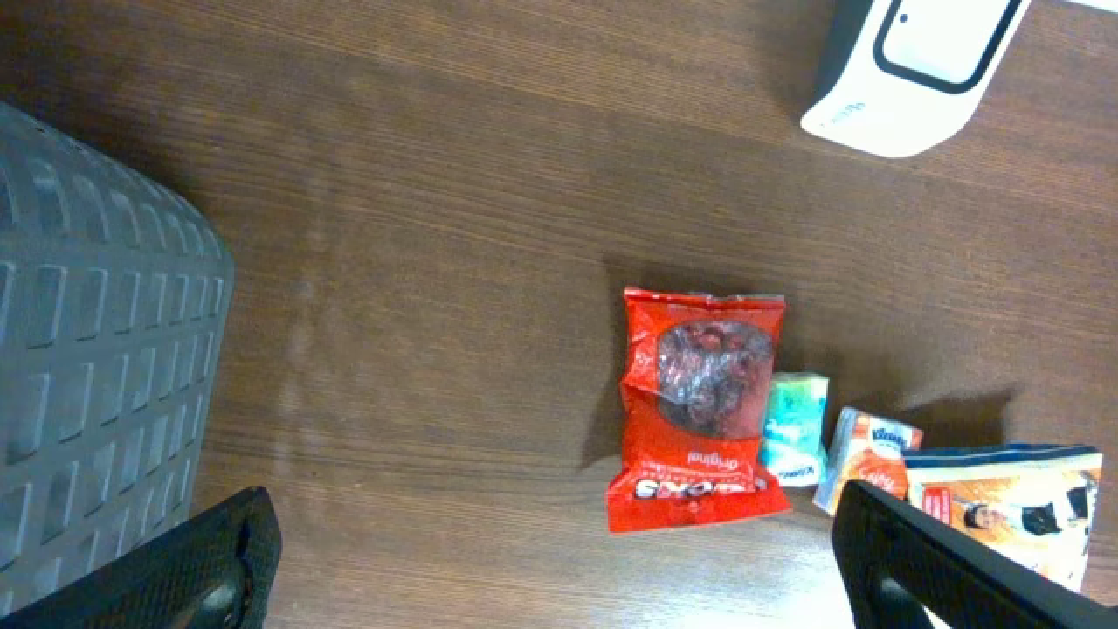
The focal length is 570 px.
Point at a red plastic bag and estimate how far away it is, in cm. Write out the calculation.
Location: (692, 479)
Edges: (697, 296), (697, 523)
Size in pixels = 523 − 296 = 227 px
Actual size ≈ 14.8 cm
Distance = focal length × actual size / size in pixels = 570 × 14.8 / 227 = 37.2 cm
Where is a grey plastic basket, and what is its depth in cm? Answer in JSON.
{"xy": [114, 254], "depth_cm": 20.6}
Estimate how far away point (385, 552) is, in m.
0.385
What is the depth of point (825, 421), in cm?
41.2
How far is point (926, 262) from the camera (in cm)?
41.5
